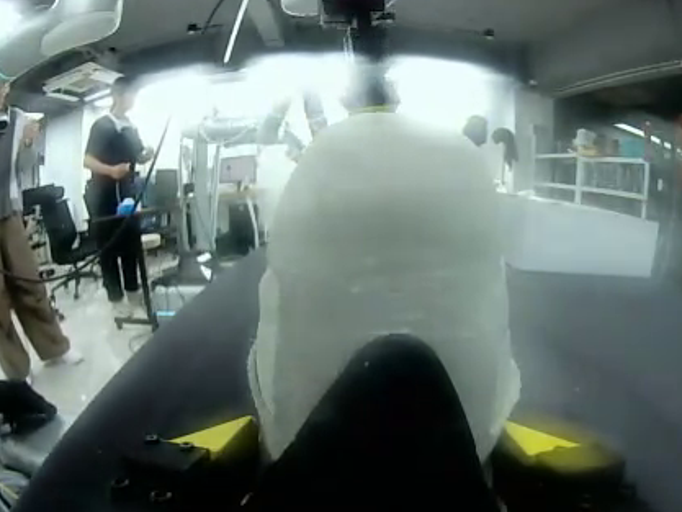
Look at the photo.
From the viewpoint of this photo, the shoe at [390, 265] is 78 millimeters away.
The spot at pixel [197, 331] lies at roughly 245 millimeters from the camera.
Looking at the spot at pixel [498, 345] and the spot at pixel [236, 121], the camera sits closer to the spot at pixel [498, 345].
